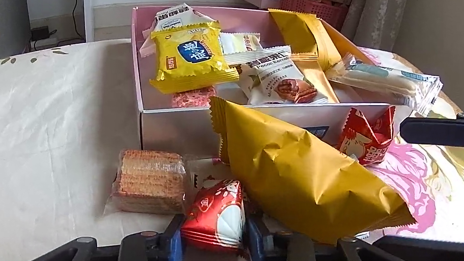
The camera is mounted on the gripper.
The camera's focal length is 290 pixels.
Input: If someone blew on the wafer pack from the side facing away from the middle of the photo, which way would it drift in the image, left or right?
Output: right
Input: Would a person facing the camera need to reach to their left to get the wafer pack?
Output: no
